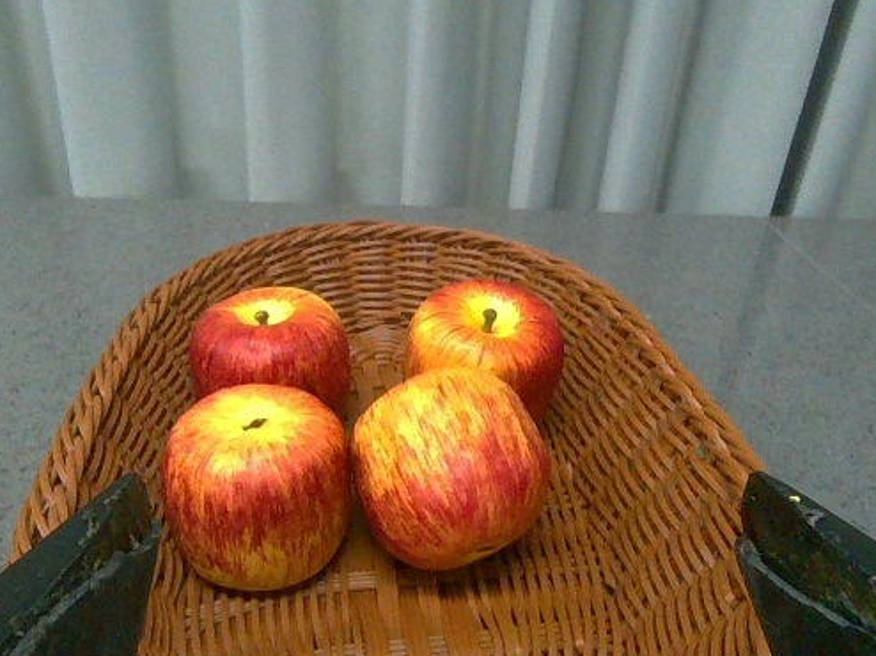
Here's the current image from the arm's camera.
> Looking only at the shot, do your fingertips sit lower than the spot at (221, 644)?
no
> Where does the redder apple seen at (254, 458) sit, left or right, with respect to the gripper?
left
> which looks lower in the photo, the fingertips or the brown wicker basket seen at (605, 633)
the brown wicker basket seen at (605, 633)
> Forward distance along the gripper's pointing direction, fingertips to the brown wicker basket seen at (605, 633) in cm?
8.0
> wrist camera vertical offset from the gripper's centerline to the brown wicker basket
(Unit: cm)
down by 14.0
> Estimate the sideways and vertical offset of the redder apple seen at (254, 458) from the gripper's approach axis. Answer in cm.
left by 4.6, then down by 8.0
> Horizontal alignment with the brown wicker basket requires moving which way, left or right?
right
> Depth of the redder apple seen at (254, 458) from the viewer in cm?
22.9
